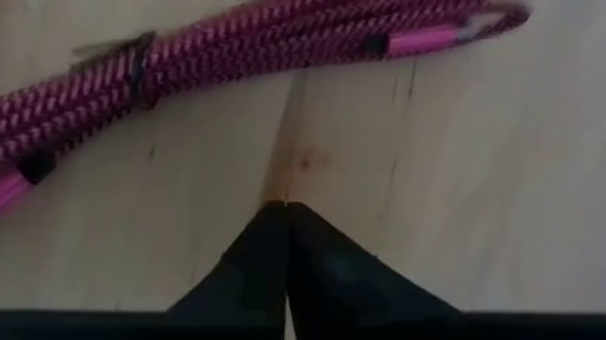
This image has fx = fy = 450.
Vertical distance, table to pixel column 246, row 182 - 0 millimetres
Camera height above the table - 114 millimetres
